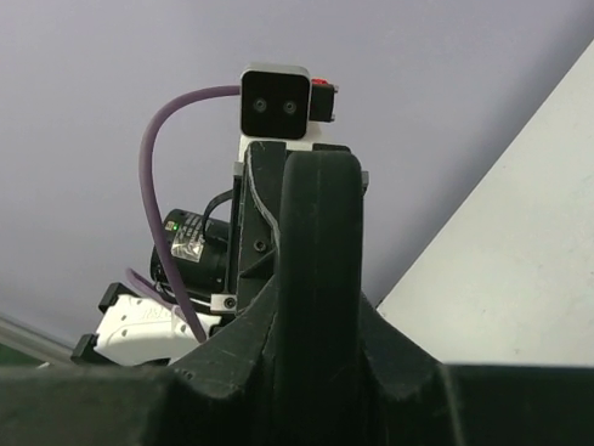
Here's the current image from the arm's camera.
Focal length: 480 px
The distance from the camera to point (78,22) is 64.4 centimeters.
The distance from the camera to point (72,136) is 68.8 centimeters.
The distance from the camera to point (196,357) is 8.5 centimeters.
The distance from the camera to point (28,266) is 73.3 centimeters.
